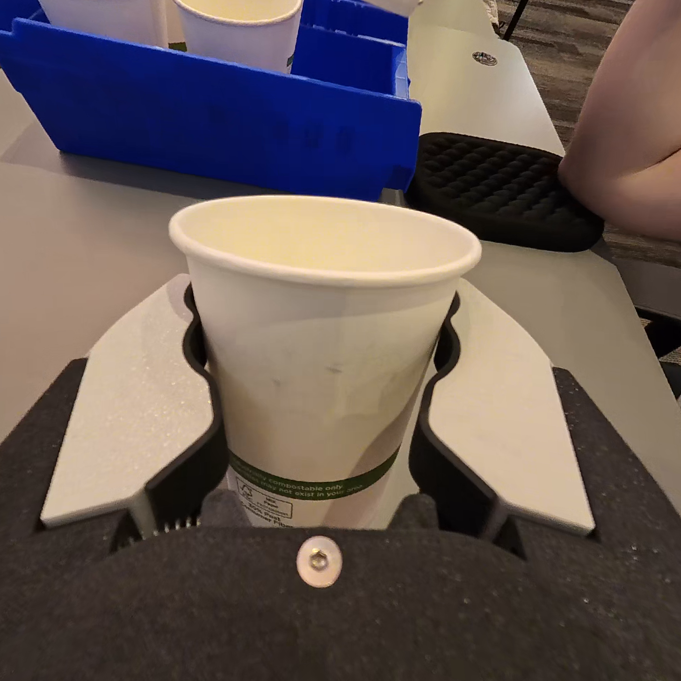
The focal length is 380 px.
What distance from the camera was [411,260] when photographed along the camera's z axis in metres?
0.135

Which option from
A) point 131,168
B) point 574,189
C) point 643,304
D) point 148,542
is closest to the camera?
point 148,542

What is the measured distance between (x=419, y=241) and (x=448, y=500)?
0.089m

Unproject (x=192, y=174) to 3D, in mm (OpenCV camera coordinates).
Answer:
(-124, -140, 293)

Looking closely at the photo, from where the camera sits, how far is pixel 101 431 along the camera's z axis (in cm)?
7.1

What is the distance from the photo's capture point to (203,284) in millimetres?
86

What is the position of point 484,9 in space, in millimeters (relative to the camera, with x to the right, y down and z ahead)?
(272, -630, 655)

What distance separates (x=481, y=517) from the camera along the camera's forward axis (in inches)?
2.72

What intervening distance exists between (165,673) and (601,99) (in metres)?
0.394

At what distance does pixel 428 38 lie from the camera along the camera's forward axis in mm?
491

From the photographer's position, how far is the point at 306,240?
147mm

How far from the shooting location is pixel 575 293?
31.3cm

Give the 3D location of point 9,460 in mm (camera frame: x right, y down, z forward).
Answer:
(-57, 20, 65)

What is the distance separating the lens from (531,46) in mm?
2197

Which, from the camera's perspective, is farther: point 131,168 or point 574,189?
point 574,189

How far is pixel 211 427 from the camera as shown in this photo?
7.3 cm

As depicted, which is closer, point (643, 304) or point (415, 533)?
point (415, 533)

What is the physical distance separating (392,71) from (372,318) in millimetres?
358

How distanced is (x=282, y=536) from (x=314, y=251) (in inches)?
4.44

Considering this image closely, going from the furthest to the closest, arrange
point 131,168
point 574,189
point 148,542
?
point 574,189 > point 131,168 > point 148,542

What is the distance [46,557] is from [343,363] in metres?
0.060

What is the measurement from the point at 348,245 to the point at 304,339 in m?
0.077
